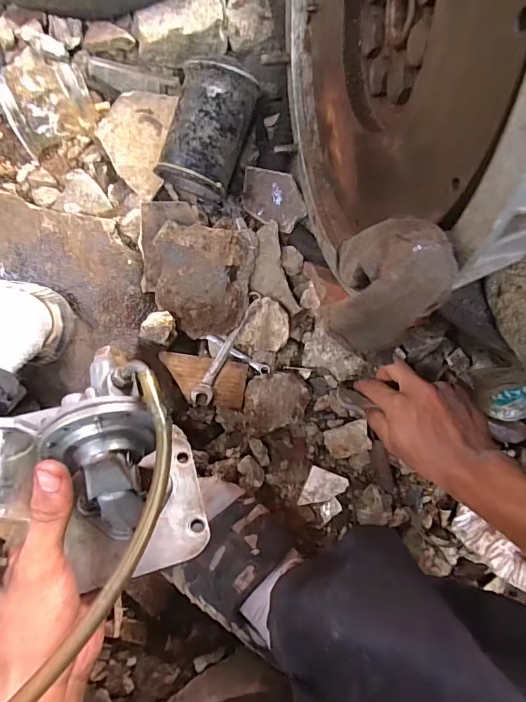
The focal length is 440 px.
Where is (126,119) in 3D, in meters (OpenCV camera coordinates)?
(-0.154, -0.261, 0.499)

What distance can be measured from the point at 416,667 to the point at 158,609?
15.86 inches

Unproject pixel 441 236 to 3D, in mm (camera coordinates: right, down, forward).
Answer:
(81, -52, 202)

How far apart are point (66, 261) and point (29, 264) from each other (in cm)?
4.0

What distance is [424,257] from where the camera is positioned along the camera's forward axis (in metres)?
0.201

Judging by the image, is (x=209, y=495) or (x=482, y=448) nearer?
(x=482, y=448)

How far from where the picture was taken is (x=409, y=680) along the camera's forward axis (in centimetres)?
17.9

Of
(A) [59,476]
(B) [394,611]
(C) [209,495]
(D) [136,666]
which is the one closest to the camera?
(B) [394,611]

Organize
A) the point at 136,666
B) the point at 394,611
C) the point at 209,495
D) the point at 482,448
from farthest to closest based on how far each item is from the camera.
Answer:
the point at 136,666, the point at 209,495, the point at 482,448, the point at 394,611

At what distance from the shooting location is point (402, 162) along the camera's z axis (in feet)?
0.882

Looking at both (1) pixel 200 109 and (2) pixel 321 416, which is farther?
(2) pixel 321 416

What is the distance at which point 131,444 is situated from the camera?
270mm

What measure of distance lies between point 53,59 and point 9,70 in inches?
2.09

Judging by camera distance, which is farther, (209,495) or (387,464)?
(387,464)

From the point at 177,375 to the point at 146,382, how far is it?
0.796 feet

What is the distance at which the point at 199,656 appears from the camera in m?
0.499

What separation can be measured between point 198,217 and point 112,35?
0.214 m

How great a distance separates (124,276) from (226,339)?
13.3cm

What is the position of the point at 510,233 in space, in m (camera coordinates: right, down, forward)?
(0.112, -0.053, 0.200)

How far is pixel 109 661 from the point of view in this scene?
48.9cm

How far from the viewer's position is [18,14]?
0.492m

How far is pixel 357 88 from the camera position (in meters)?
0.336

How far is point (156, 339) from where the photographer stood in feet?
1.537
